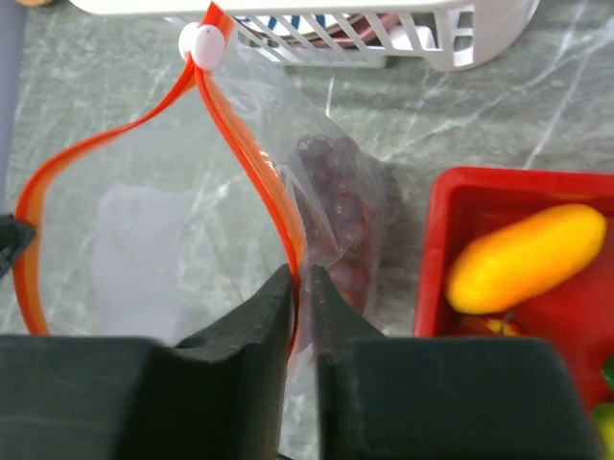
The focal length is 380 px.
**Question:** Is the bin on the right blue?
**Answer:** No, the bin on the right is red.

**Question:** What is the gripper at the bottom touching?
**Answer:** The edge of the clear plastic bag

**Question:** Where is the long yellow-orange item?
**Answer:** It is in the bin on the right.

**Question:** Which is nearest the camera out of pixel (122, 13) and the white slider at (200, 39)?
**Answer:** white slider at (200, 39)

